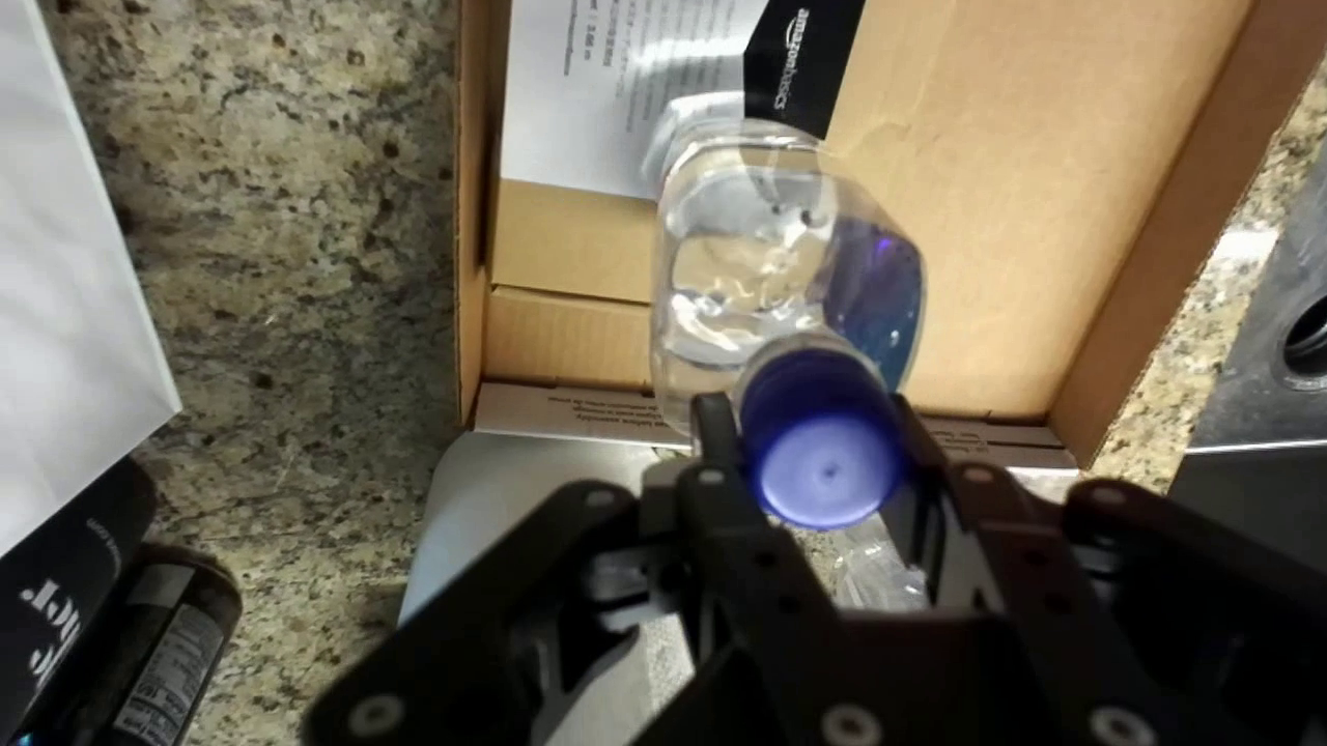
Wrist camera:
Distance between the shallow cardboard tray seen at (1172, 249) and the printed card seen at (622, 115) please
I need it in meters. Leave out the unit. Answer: 0.265
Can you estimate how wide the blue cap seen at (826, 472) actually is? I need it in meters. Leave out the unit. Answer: 0.028
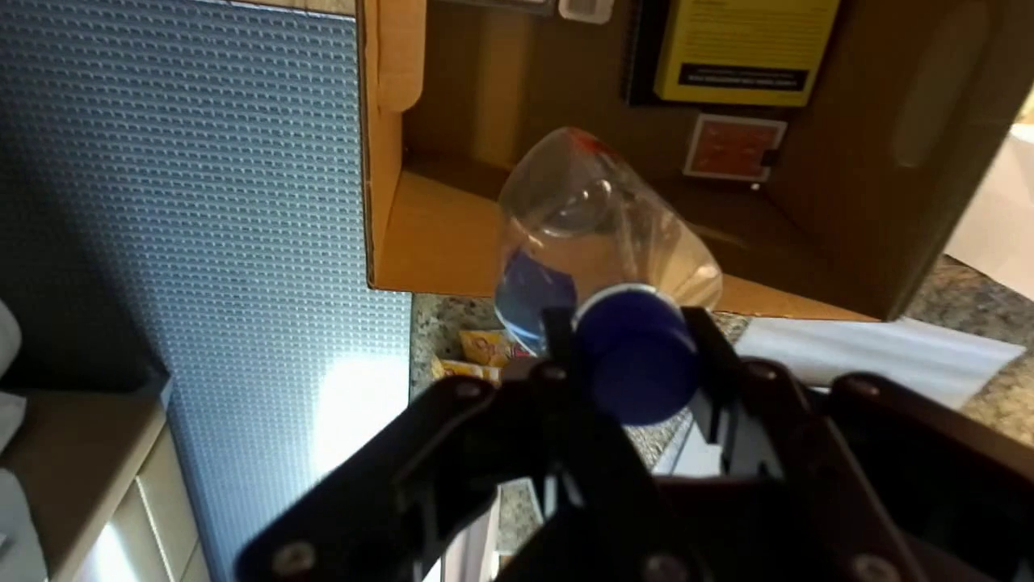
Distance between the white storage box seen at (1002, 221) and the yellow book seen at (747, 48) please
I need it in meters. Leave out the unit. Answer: 0.336
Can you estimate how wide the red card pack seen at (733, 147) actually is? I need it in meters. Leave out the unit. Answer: 0.084
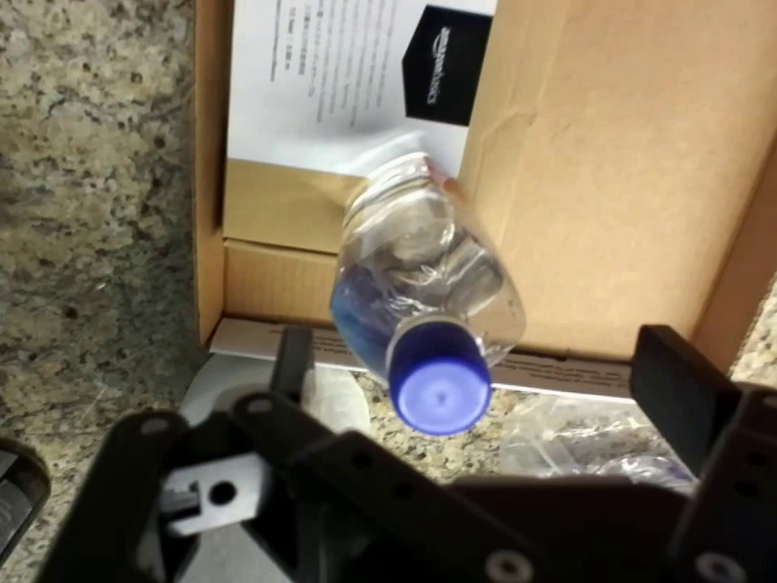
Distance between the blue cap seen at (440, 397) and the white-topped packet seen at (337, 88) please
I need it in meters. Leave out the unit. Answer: 0.196
